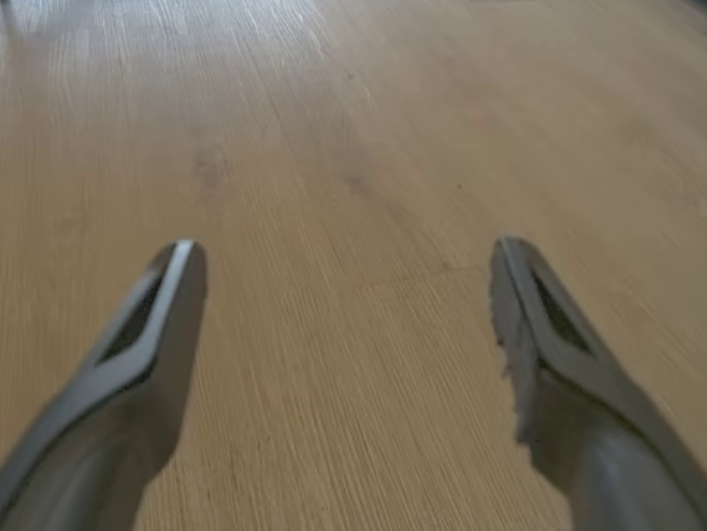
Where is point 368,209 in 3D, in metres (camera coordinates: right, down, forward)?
(0.015, -0.064, 0.801)

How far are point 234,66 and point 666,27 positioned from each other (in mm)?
745

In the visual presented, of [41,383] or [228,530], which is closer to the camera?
[228,530]

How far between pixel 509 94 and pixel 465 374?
1.633ft

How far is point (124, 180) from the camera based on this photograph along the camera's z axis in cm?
81.4

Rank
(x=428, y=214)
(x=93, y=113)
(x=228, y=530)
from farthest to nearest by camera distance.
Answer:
(x=93, y=113) > (x=428, y=214) > (x=228, y=530)

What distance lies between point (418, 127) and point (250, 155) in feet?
0.73

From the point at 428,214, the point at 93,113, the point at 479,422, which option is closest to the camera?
the point at 479,422

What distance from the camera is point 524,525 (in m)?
0.55

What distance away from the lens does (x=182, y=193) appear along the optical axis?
806 millimetres

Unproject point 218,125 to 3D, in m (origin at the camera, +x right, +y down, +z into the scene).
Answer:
(-0.174, -0.179, 0.901)

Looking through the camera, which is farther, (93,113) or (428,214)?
(93,113)

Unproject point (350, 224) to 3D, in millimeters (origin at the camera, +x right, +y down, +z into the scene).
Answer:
(-5, -46, 781)

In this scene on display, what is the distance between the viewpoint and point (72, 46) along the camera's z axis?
1020mm

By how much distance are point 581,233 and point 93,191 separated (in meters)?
0.54

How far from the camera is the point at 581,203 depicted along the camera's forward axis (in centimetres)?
82.9

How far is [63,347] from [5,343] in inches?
2.04

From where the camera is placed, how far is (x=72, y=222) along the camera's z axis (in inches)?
29.97

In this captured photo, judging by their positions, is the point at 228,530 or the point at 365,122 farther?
the point at 365,122

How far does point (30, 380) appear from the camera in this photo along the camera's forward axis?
0.62 meters

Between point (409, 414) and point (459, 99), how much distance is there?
51.2cm

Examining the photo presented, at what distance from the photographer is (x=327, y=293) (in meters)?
0.71

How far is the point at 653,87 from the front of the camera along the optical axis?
103.1cm
